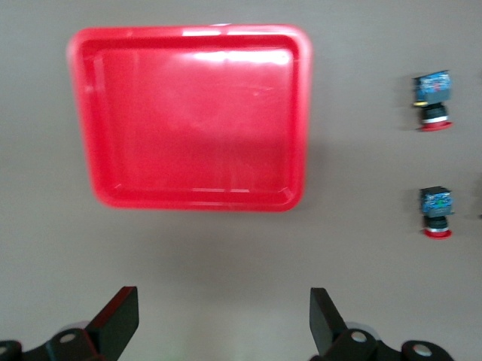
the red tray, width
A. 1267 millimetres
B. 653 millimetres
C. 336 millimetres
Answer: C. 336 millimetres
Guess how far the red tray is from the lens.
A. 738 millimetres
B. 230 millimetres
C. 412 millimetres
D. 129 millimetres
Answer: C. 412 millimetres
